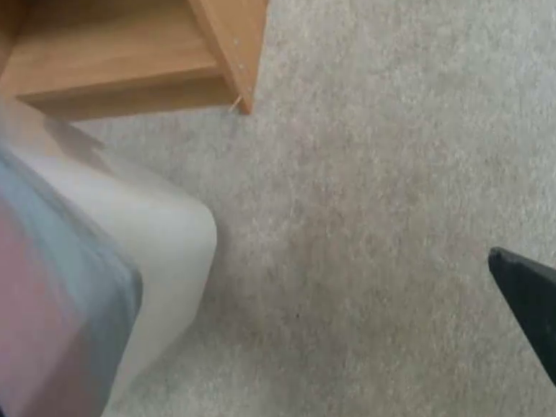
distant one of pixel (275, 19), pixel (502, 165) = pixel (275, 19)
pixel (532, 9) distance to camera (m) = 0.402
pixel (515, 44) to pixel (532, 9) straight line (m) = 0.043
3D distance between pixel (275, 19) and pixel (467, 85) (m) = 0.273
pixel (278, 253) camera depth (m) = 0.396
